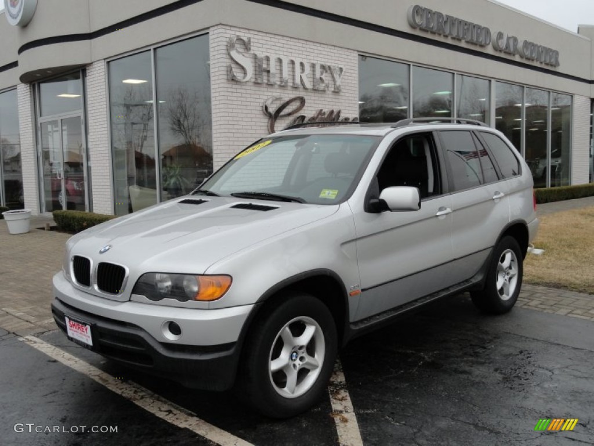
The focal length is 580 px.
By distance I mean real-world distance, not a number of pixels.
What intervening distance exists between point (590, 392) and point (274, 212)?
242cm

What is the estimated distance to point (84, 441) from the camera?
10.7 ft

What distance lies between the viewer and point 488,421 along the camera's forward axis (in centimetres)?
342

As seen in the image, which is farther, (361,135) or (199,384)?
(361,135)

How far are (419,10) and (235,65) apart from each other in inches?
228

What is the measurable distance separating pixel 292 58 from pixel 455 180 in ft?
22.1

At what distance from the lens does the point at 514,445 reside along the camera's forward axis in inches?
123

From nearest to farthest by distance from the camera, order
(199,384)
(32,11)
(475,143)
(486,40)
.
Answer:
(199,384) < (475,143) < (32,11) < (486,40)

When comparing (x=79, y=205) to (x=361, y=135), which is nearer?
(x=361, y=135)

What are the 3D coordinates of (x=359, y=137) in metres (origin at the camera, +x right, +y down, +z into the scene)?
(0.48, -0.66, 4.46)

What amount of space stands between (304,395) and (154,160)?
29.1 ft

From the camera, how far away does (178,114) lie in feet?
36.2

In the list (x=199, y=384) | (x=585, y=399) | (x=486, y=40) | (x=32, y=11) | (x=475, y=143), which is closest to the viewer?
(x=199, y=384)

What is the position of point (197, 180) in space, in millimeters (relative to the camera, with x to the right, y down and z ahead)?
(-1850, -782, 10719)

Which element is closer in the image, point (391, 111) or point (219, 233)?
point (219, 233)

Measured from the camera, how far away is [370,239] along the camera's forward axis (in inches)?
153

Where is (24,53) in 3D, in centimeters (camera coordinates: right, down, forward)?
(-652, -406, 1380)

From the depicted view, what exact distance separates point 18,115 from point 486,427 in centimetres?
1613

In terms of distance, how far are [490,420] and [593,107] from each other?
22750 millimetres

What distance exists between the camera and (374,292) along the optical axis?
12.8 feet

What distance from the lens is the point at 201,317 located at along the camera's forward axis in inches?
119

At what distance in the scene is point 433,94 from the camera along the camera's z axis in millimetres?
14625

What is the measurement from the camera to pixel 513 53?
17234 millimetres
